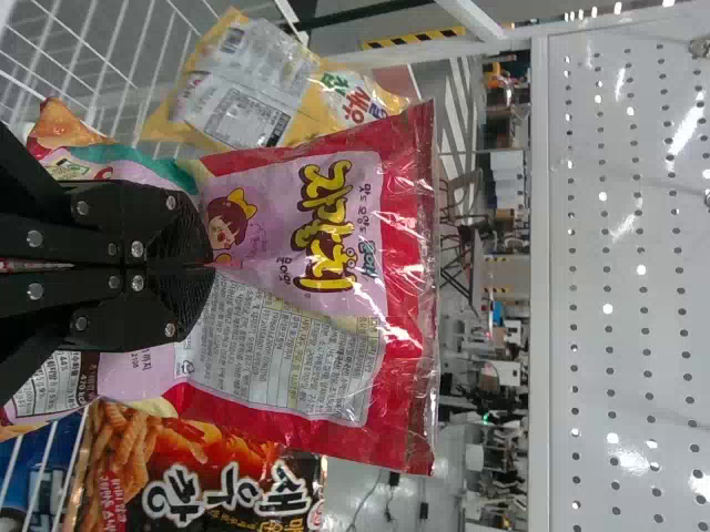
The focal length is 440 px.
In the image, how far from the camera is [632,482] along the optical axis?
0.30 m

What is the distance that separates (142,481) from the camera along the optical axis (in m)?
0.34

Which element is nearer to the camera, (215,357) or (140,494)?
(215,357)

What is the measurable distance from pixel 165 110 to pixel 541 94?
35.9 cm

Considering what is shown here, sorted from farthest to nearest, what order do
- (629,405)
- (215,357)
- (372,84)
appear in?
1. (372,84)
2. (629,405)
3. (215,357)

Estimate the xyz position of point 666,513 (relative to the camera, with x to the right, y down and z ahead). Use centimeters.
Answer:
(20.8, 17.1, 29.5)

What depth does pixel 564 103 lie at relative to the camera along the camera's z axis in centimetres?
40.4

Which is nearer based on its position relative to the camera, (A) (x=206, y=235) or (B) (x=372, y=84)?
(A) (x=206, y=235)

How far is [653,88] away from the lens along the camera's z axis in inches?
15.01

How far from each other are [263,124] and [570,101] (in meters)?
0.29

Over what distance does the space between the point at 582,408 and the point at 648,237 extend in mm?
147

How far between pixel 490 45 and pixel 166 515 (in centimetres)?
52.3

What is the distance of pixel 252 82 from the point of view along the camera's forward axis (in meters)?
0.42

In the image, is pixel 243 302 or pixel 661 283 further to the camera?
pixel 661 283

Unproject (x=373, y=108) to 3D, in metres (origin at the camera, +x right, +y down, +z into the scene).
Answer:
(0.014, -0.168, 0.471)

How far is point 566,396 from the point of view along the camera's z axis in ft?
1.10

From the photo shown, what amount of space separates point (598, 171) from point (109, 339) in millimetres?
390

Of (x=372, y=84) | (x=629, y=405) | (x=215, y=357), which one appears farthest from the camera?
(x=372, y=84)

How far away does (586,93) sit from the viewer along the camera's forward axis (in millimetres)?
400

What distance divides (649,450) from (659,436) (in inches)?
0.50

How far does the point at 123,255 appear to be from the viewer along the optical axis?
12.2 cm

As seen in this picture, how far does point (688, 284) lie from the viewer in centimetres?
33.1

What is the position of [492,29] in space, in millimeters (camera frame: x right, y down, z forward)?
(132, -234, 433)
